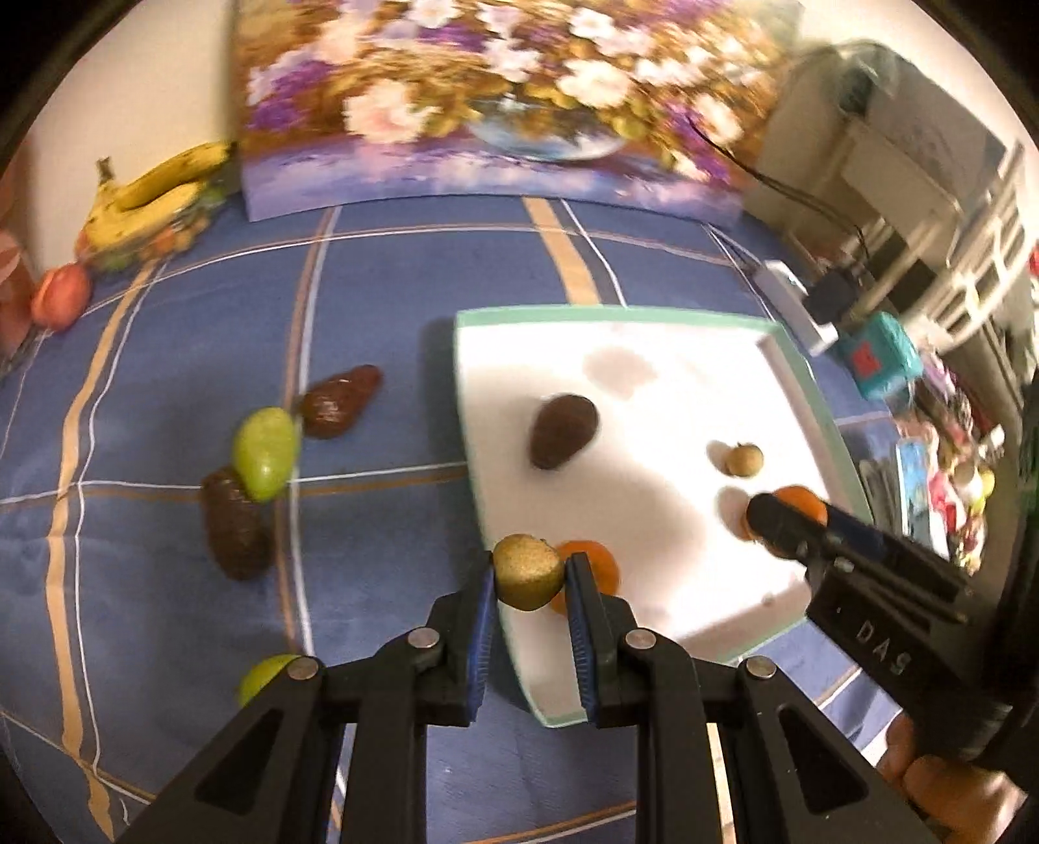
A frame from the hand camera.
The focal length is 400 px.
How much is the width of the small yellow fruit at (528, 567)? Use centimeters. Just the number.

2.0

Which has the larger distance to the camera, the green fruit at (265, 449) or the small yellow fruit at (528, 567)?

green fruit

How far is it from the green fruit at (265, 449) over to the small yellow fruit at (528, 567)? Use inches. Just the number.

6.0

